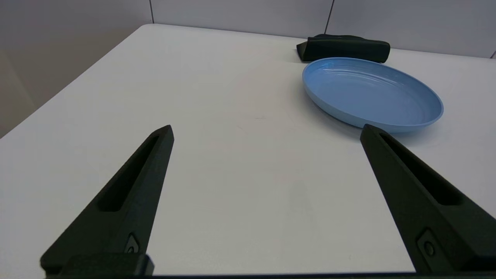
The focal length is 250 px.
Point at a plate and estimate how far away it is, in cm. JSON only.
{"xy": [362, 91], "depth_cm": 40.0}
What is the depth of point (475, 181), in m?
0.276
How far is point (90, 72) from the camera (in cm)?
39.1
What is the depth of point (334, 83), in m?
0.415
